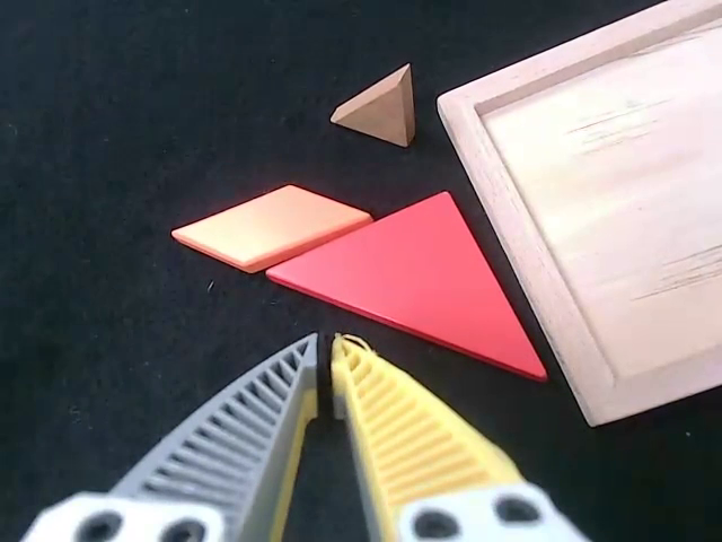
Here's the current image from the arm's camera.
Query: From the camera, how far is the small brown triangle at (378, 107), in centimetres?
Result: Looks like 17.5 centimetres.
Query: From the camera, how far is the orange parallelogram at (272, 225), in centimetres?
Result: Looks like 18.2 centimetres.
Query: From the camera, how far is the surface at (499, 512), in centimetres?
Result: Looks like 7.5 centimetres.
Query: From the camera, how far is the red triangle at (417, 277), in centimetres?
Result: Looks like 16.3 centimetres.
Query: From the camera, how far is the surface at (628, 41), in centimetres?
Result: Looks like 18.0 centimetres.
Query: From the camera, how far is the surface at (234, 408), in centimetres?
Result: Looks like 10.1 centimetres.
